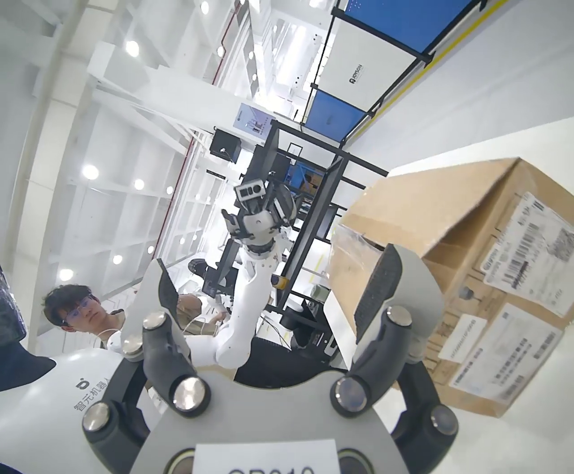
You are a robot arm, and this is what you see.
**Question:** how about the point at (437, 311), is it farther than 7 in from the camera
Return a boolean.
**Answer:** false

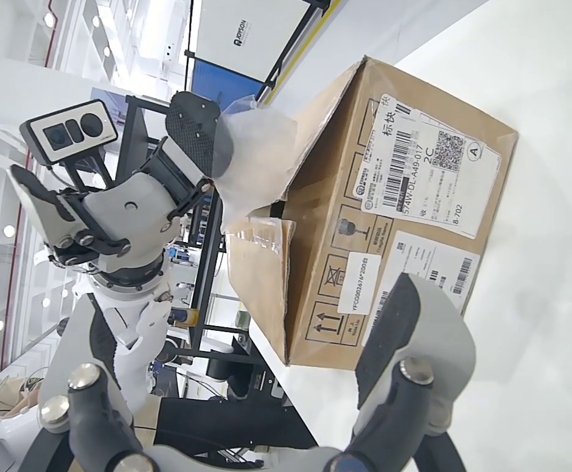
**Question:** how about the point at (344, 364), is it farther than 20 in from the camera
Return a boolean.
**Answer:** false

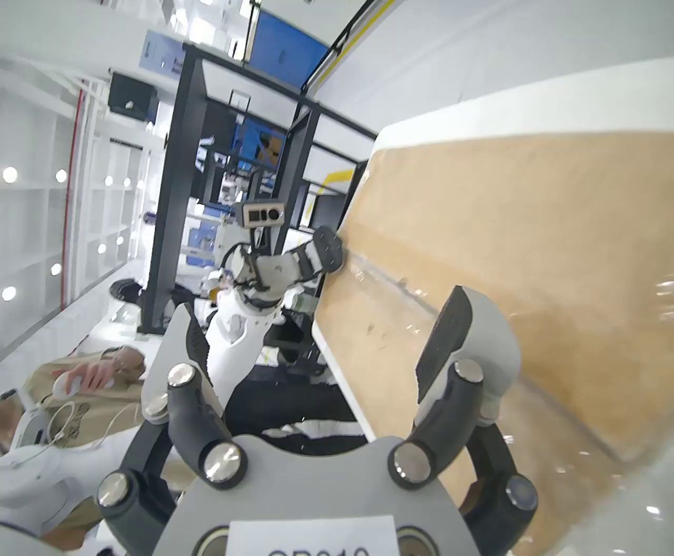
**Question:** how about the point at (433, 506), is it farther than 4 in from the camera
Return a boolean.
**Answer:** false

